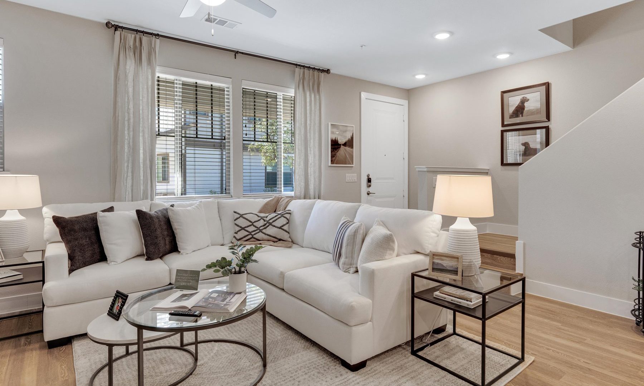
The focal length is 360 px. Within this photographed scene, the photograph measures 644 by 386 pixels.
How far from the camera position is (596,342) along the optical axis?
2.49 metres

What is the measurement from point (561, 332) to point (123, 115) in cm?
430

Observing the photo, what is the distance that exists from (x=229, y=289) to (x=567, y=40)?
4851mm

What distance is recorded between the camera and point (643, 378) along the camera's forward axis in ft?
6.74

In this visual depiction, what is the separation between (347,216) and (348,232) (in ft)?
1.45

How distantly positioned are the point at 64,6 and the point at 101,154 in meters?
1.36

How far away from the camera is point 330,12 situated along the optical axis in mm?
3344

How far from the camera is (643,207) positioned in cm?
285

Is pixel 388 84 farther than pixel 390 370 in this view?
Yes

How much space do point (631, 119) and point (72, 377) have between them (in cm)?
443

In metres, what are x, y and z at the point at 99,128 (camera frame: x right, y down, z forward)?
(-2.22, -0.65, 3.54)

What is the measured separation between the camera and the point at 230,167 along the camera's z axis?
4414 millimetres

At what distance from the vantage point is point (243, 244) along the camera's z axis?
3611 mm

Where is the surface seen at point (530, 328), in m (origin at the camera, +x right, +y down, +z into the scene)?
(1.60, 1.04, 2.73)

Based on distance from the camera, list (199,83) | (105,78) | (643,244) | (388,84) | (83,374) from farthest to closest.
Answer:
(388,84) > (199,83) > (105,78) > (643,244) > (83,374)

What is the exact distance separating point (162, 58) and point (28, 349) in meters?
2.95

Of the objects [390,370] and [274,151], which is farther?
[274,151]

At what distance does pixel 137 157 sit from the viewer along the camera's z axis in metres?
3.66

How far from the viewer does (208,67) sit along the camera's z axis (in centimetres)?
421

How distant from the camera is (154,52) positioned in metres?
3.75

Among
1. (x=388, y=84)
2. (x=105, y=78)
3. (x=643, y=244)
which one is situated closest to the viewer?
(x=643, y=244)

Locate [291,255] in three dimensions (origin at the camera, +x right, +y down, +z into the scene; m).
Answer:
(-0.28, 0.56, 3.19)

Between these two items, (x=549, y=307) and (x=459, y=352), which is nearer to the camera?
(x=459, y=352)
